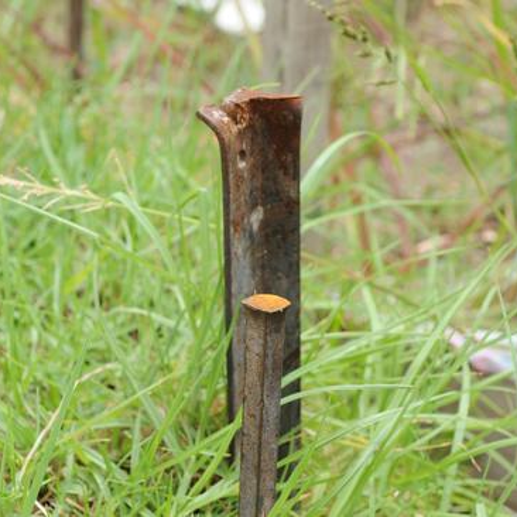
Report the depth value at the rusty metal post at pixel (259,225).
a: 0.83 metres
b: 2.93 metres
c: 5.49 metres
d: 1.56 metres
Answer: d: 1.56 metres
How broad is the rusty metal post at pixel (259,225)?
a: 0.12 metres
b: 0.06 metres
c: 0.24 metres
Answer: b: 0.06 metres
